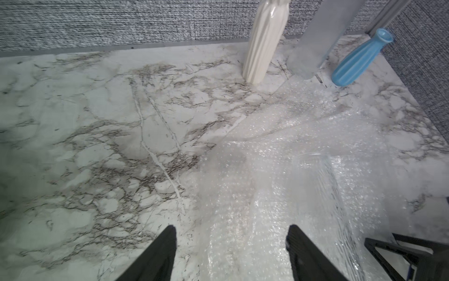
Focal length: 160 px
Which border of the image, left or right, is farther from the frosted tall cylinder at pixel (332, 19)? left
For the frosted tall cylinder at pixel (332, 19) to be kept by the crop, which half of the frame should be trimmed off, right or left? left
